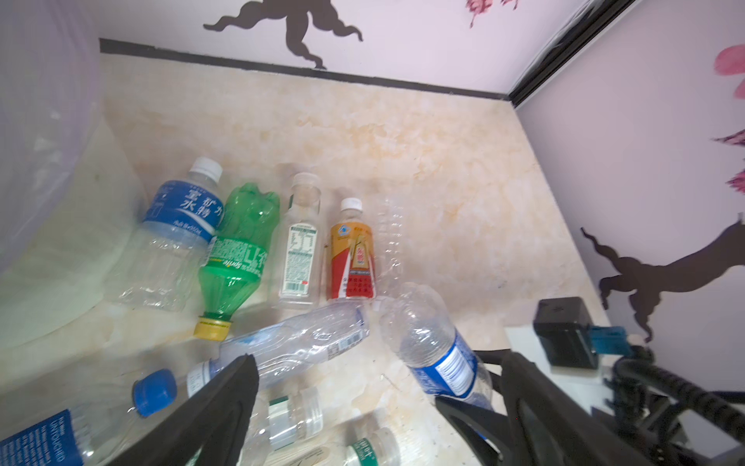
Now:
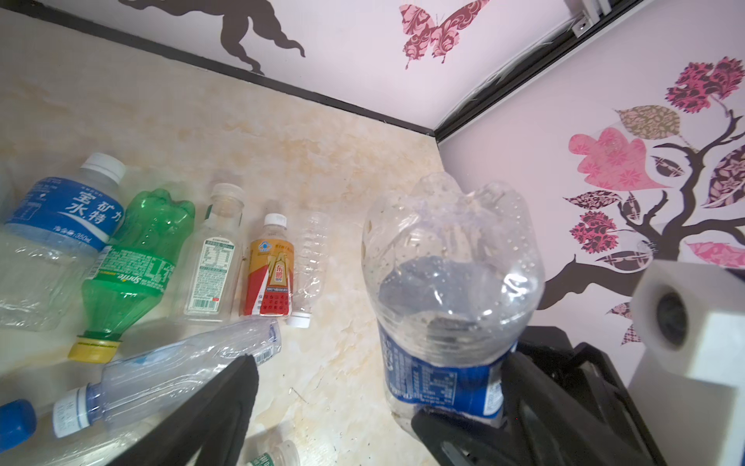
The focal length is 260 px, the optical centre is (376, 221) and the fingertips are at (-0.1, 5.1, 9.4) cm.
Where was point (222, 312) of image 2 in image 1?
[312, 295]
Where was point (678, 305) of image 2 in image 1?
out of view
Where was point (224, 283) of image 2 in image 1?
[311, 267]
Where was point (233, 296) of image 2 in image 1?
[319, 281]
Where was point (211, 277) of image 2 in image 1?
[299, 261]
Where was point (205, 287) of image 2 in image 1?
[295, 270]
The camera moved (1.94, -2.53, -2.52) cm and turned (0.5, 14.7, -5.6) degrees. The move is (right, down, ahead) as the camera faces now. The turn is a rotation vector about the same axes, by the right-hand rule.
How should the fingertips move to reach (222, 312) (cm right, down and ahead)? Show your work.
In image 1: (312, 295)
Lens distortion: small
Corrected for the turn = (312, 295) rotated by (-0.5, -14.7, 5.6) degrees = (226, 295)
Parallax in y = 295 - 312 = -17 px
Pixels from centre = 295 - 221 = 74 px
Depth = (focal length * move down - pixels from centre * move ahead) / parallax = (260 * (-2.53) - 74 * (-2.52)) / (-17) = (-657.8 - (-186.48)) / (-17) = -471.32 / (-17) = 27.7 cm
Right of the camera: about -16.4 cm
Down from the camera: about 9.0 cm
Offset = (right, down, depth) - fingertips = (-16.4, 9.0, 27.7) - (-0.1, 5.1, 9.4) = (-16.3, 3.9, 18.3) cm
Would closing now pinch that exact spot? no
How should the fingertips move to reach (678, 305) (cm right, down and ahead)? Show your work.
In image 1: out of view, so can't triangulate
Depth by eye: about 10.1 cm
Right of the camera: about 11.7 cm
Down from the camera: about 3.1 cm
Offset = (right, down, depth) - fingertips = (11.7, 3.1, 10.1) - (-0.1, 5.1, 9.4) = (11.8, -2.0, 0.7) cm
Would closing now pinch that exact spot? no
